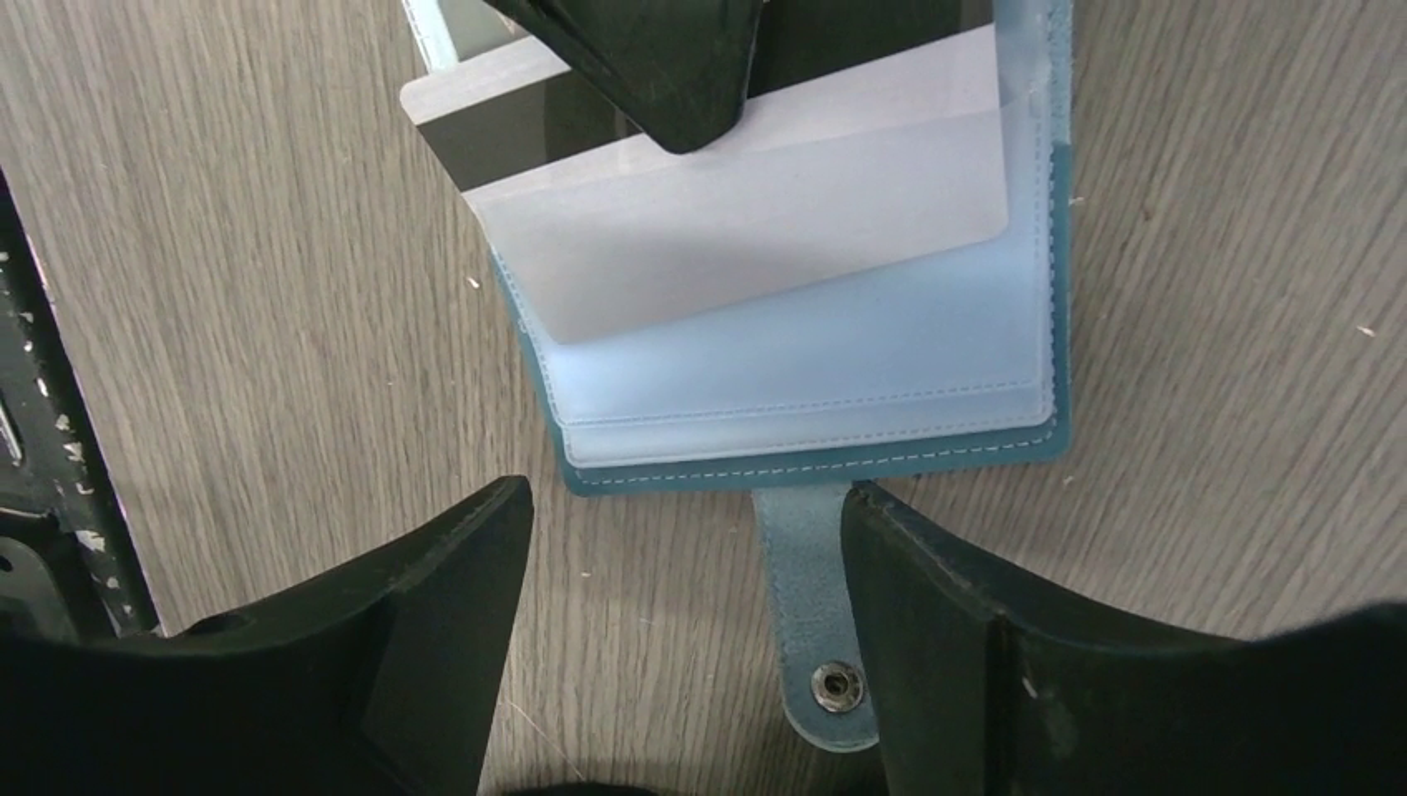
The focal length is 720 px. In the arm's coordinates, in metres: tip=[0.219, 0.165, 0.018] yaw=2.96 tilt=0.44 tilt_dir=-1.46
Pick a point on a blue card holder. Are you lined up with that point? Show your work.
Blue card holder: at (830, 357)
Where the gripper would land: (680, 493)
Error right in the picture ≈ 0.028 m
Error up in the picture ≈ 0.034 m
Picture right, in the arm's axes = (cos(yaw), sin(yaw)) = (cos(2.96), sin(2.96)) = (-0.984, 0.181)
Picture up, in the arm's axes = (-sin(yaw), cos(yaw)) = (-0.181, -0.984)
Move = error right · picture right + error up · picture up = 0.028 · (-0.984, 0.181) + 0.034 · (-0.181, -0.984) = (-0.034, -0.028) m
Target = tip + move = (0.219, 0.165) + (-0.034, -0.028) = (0.185, 0.137) m
Length of the move = √((-0.034)² + (-0.028)²) = 0.044 m
Lined up (within 0.02 m)? 0.044 ≥ 0.02, so no
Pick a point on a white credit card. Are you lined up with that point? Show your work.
White credit card: at (747, 183)
Where the gripper would land: (680, 493)
Error right in the picture ≈ 0.013 m
Error up in the picture ≈ 0.064 m
Picture right, in the arm's axes = (cos(yaw), sin(yaw)) = (cos(2.96), sin(2.96)) = (-0.984, 0.181)
Picture up, in the arm's axes = (-sin(yaw), cos(yaw)) = (-0.181, -0.984)
Move = error right · picture right + error up · picture up = 0.013 · (-0.984, 0.181) + 0.064 · (-0.181, -0.984) = (-0.024, -0.061) m
Target = tip + move = (0.219, 0.165) + (-0.024, -0.061) = (0.195, 0.104) m
Length of the move = √((-0.024)² + (-0.061)²) = 0.066 m
Lined up (within 0.02 m)? 0.066 ≥ 0.02, so no
